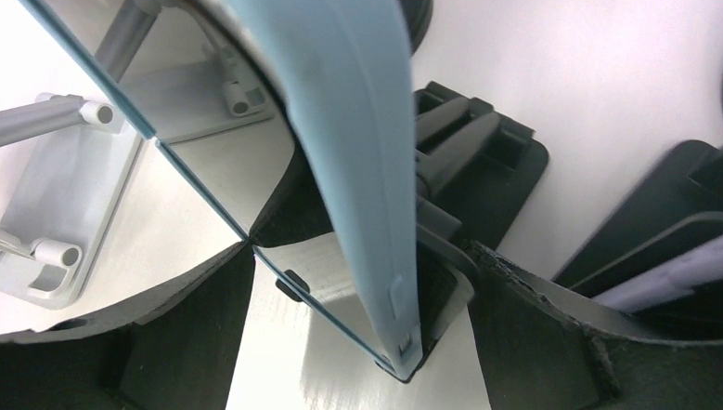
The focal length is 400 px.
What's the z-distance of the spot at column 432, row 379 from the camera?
16.5 cm.
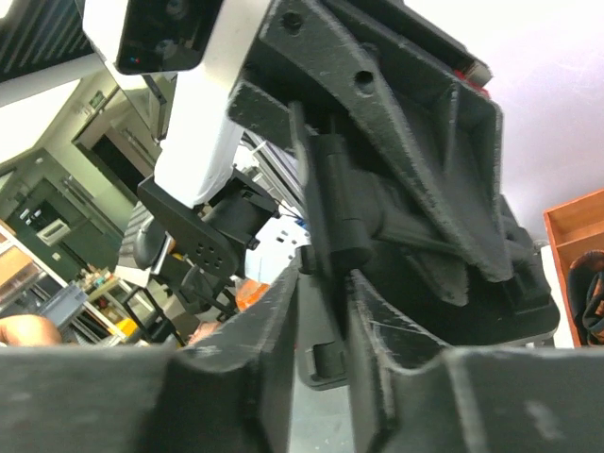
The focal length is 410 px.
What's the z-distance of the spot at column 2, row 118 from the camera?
405.9 cm.
